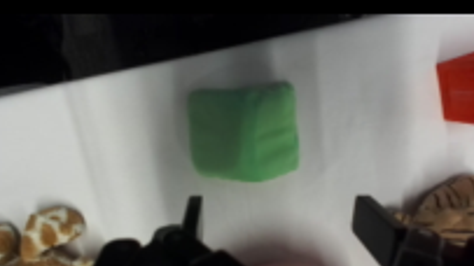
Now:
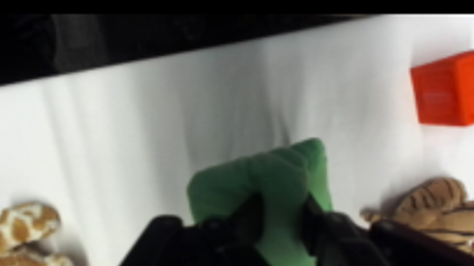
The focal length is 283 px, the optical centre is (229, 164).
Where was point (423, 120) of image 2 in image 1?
[449, 117]
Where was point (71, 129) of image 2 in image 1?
[91, 135]
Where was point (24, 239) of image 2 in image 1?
[52, 243]
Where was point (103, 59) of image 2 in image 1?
[110, 48]
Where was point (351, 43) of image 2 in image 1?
[375, 38]
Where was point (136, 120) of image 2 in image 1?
[156, 124]
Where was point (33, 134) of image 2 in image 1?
[55, 140]
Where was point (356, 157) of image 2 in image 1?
[377, 156]
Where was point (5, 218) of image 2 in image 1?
[33, 223]
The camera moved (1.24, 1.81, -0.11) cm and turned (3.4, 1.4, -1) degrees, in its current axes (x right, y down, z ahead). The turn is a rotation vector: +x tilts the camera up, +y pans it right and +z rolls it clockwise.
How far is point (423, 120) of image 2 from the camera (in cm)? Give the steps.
Match in image 1: (449, 117)
Lens distortion: small
Without the rotation = (449, 117) rotated by (-3.4, -1.4, 1) degrees = (437, 138)
Disparity in y = 138 - 120 = 18 px
Pixels from centre = 138 - 164 = -26 px
Depth = (focal length × move down - pixels from centre × move ahead) / disparity = (283 × 1.81 - (-26) × (-0.11)) / 18 = (512.23 - 2.86) / 18 = 509.37 / 18 = 28.3 cm
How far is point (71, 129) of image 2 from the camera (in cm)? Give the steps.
Match in image 1: (91, 135)
Lens distortion: small
Without the rotation = (91, 135) rotated by (-3.4, -1.4, 1) degrees = (83, 149)
Disparity in y = 149 - 129 = 20 px
Pixels from centre = 149 - 164 = -15 px
Depth = (focal length × move down - pixels from centre × move ahead) / disparity = (283 × 1.81 - (-15) × (-0.11)) / 20 = (512.23 - 1.65) / 20 = 510.58 / 20 = 25.5 cm
